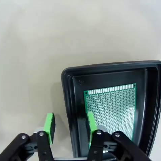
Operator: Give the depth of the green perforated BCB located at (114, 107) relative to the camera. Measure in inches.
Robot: 6.8 inches
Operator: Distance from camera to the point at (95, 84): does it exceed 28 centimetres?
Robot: nope
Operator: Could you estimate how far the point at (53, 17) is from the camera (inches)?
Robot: 5.7 inches
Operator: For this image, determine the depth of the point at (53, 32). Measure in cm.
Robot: 14.7 centimetres
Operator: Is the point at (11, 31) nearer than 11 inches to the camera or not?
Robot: yep
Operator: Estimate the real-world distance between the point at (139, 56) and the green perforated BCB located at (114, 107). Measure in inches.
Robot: 3.3 inches
